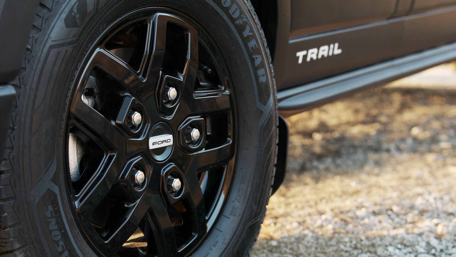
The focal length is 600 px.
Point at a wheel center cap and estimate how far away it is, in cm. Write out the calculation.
Position in the image: (161, 141)
Edges: (159, 161), (162, 122)
Size in the image = sqrt((162 - 159)^2 + (161 - 122)^2) = 39 px
True size: about 6.5 cm
Depth = focal length * true size / size in the image = 600 * 6.5 / 39 = 100.0 cm
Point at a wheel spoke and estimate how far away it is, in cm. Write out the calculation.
Position in the image: (156, 46)
Edges: (152, 82), (161, 13)
Size in the image = sqrt((161 - 152)^2 + (82 - 13)^2) = 70 px
True size: about 11.1 cm
Depth = focal length * true size / size in the image = 600 * 11.1 / 70 = 95.1 cm
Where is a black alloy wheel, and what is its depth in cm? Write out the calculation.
Position in the image: (160, 116)
Edges: (140, 255), (162, 8)
Size in the image = sqrt((162 - 140)^2 + (255 - 8)^2) = 248 px
True size: about 40.6 cm
Depth = focal length * true size / size in the image = 600 * 40.6 / 248 = 98.2 cm
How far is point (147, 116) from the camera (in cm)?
95.9
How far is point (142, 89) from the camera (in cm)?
94.9
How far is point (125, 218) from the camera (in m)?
0.955
